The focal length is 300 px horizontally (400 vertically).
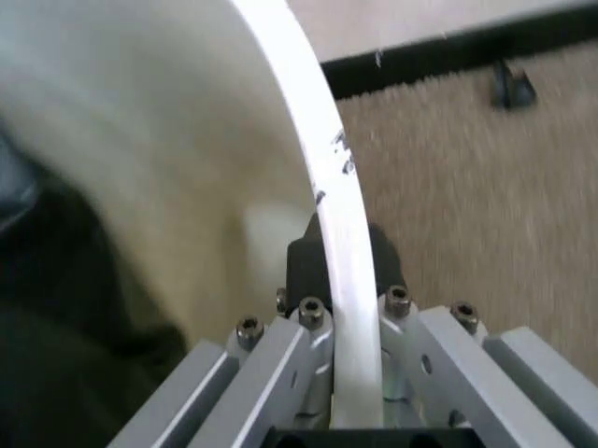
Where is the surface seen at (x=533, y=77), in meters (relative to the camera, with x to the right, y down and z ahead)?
(0.307, -0.144, 0.385)

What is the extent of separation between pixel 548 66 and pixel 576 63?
30 millimetres

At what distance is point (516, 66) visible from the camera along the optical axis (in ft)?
1.286

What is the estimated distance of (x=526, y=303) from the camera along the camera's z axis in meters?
0.318

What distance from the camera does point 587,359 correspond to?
29.3 centimetres

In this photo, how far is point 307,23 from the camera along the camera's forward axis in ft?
1.171

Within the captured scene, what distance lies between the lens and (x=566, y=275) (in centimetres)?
31.7

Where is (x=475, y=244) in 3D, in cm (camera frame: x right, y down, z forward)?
(20.7, 1.6, 34.6)

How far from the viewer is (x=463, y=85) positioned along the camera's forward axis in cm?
40.2

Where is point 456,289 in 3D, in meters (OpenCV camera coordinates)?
(0.181, 0.054, 0.337)

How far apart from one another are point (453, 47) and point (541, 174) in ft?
0.511

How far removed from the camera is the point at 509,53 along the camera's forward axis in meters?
0.386

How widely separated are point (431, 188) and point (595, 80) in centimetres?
22.2

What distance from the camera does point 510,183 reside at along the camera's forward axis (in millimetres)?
356

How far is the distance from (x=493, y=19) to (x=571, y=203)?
0.601 feet

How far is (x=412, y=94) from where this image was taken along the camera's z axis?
41.5cm

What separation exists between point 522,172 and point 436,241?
121 millimetres

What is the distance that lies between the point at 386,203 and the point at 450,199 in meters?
0.076
